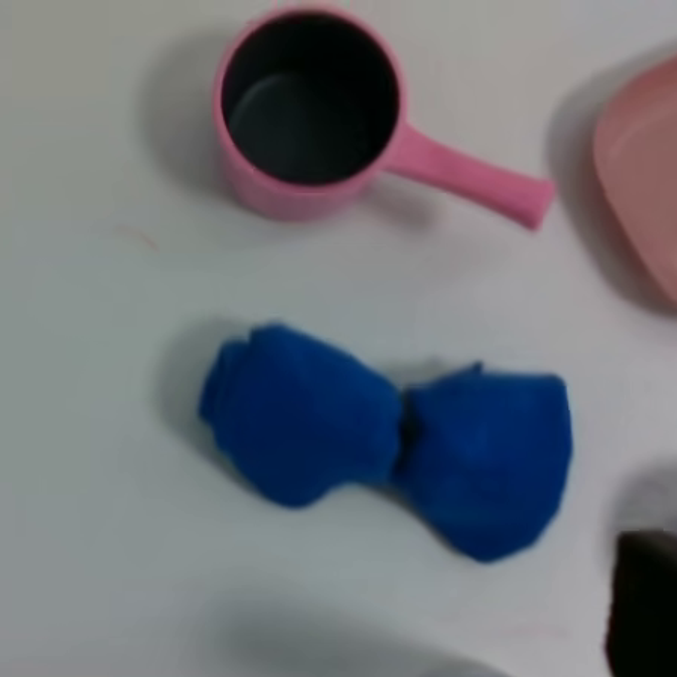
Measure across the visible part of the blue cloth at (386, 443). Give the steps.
Actual span ≈ 16.5 cm
Opposite edges: (200, 409), (566, 477)
Span in the image = √((566 − 200)² + (477 − 409)²) = 372 px
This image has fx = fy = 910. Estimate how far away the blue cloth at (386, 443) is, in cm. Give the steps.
Distance from the camera = focal length × actual span ÷ span in the image = 910 × 16.5 ÷ 372 = 40.4 cm
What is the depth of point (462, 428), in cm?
40.2
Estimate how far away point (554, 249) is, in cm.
47.0
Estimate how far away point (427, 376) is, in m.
0.46
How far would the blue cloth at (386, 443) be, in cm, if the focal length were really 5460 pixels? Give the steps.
Distance from the camera = focal length × actual span ÷ span in the image = 5460 × 16.5 ÷ 372 = 242.2 cm
